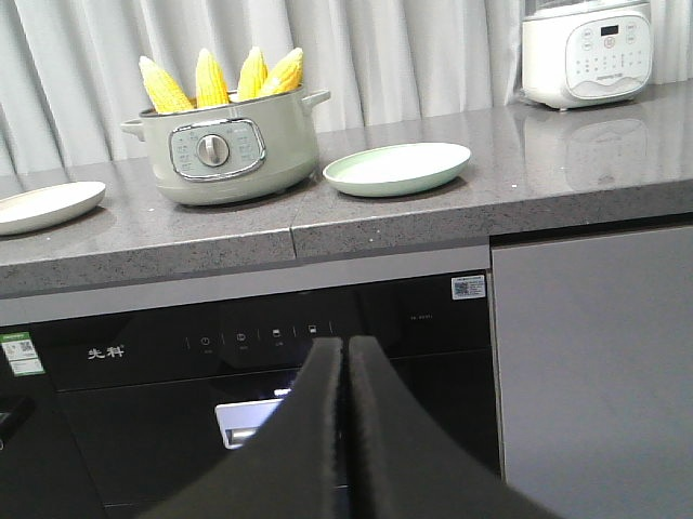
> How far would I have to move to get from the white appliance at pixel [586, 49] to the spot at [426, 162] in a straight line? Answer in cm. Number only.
40.5
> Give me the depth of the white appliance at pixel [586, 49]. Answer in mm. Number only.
934
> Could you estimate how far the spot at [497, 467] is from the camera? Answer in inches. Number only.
30.0
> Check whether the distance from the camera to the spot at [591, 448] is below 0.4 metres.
Nope
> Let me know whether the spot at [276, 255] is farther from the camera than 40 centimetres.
Yep
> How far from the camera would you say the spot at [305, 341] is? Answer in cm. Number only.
69.8
